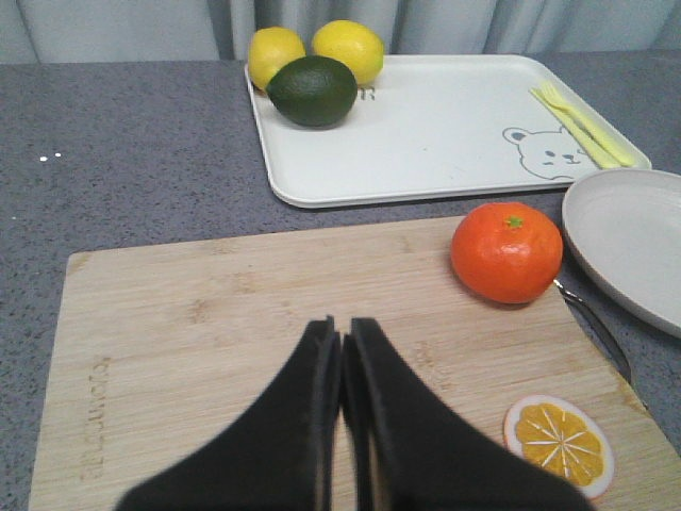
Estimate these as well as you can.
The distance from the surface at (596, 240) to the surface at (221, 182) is 31.7 centimetres.
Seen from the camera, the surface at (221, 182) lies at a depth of 44.3 centimetres.
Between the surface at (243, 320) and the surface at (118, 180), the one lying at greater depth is the surface at (118, 180).
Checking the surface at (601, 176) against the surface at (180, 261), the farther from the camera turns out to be the surface at (601, 176).
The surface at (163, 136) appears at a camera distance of 48.1 centimetres.
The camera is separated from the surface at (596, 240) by 44.1 centimetres.
